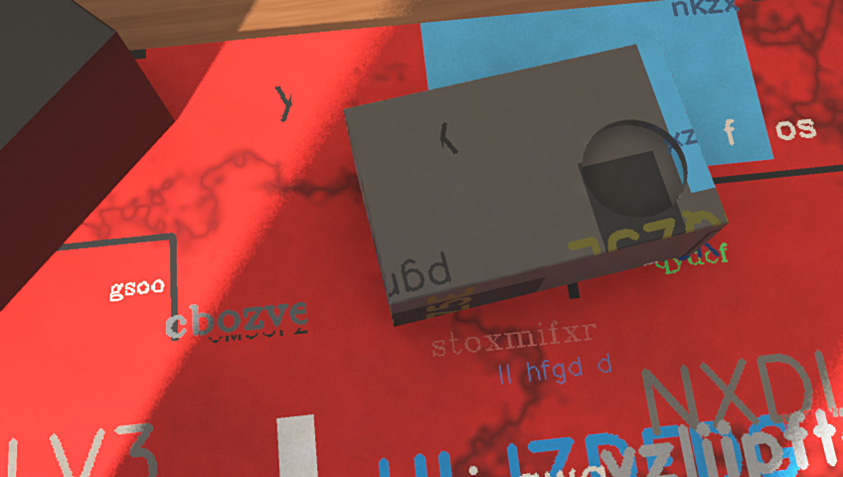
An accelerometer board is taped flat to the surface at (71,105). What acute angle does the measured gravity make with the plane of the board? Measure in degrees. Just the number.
0

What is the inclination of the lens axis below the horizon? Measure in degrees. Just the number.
73

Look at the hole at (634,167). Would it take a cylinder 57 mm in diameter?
nope

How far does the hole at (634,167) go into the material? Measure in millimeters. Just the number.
4

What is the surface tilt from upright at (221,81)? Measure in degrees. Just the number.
90

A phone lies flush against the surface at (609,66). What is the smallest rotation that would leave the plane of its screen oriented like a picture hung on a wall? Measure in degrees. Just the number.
90

